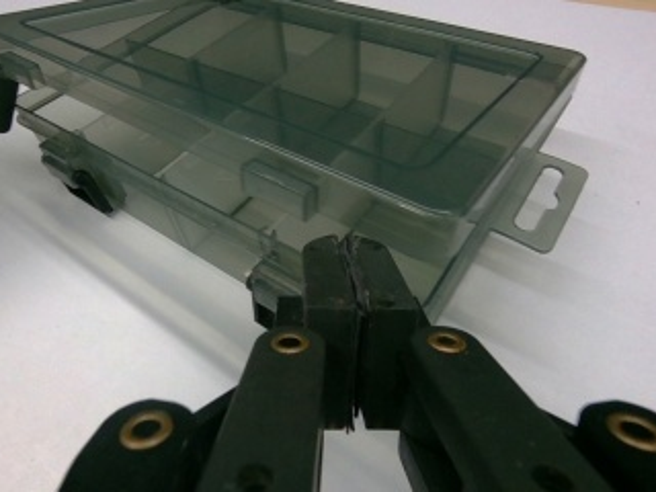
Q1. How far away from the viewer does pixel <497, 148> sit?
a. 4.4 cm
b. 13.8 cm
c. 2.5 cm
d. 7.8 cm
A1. b

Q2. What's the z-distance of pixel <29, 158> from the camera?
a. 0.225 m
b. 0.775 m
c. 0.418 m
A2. a

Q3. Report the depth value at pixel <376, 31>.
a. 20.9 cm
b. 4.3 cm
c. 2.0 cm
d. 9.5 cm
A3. a

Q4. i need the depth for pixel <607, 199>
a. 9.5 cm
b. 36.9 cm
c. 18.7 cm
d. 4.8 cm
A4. c

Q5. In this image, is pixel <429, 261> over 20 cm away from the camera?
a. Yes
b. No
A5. b

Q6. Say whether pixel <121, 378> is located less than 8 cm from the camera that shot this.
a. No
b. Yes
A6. a

